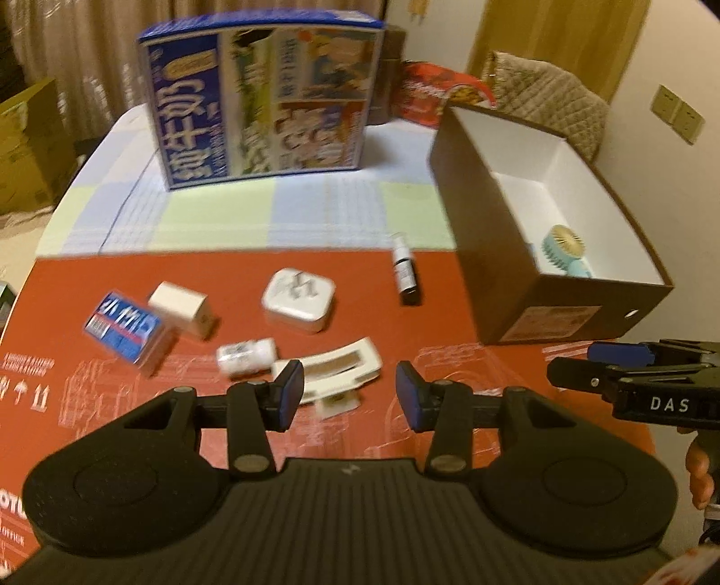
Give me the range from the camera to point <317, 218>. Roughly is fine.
Approximately 41 centimeters.
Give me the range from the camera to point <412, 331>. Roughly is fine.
Approximately 33 centimeters.
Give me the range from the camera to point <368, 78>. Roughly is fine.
Approximately 36 centimeters.
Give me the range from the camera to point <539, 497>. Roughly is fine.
Approximately 4 centimeters.
